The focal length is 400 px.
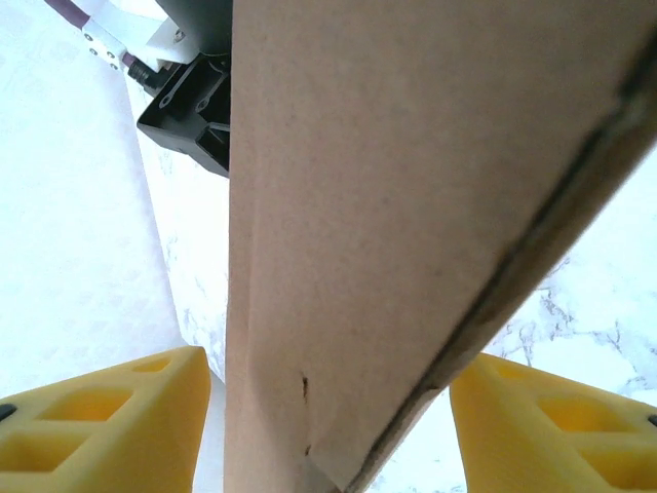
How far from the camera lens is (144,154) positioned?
523 mm

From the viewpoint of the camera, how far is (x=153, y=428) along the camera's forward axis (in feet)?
0.222

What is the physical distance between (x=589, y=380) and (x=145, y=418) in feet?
0.763

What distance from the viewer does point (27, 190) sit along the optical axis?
0.461 meters

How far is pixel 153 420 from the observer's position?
6.7 centimetres

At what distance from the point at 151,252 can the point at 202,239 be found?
0.176m

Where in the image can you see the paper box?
(339, 185)

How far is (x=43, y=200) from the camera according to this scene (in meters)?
0.479

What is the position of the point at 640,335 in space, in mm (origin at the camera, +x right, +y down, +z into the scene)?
(148, 43, 188)

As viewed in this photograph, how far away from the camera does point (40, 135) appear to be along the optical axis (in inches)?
17.59

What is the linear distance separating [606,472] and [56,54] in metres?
0.548

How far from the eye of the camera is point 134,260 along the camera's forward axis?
24.13 inches

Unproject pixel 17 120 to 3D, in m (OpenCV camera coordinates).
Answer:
(-0.331, -0.133, 0.426)

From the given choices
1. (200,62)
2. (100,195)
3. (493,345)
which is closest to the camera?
(200,62)

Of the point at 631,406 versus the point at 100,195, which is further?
the point at 100,195

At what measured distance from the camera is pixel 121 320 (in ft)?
2.119

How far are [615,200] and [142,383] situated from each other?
19.4cm

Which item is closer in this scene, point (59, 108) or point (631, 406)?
point (631, 406)
